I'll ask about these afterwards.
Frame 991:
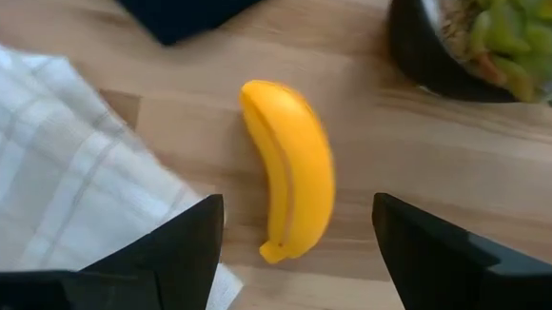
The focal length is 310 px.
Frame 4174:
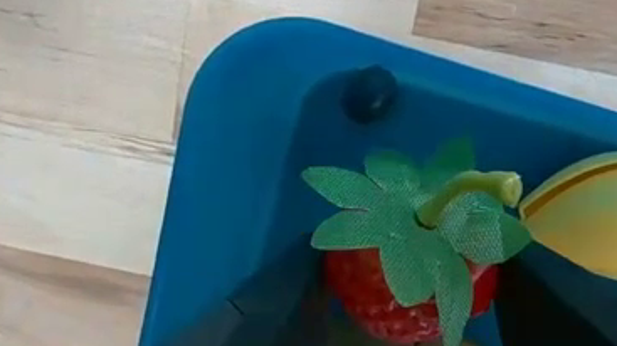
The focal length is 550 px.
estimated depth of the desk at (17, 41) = 16.6 centimetres
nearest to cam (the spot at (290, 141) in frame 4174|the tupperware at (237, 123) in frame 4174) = the tupperware at (237, 123) in frame 4174
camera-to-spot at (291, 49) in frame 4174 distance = 10.0 centimetres
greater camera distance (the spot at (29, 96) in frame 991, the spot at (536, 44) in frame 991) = the spot at (29, 96) in frame 991
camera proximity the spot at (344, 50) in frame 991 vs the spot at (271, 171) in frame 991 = the spot at (271, 171) in frame 991
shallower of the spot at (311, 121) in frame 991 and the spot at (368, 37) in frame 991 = the spot at (311, 121) in frame 991
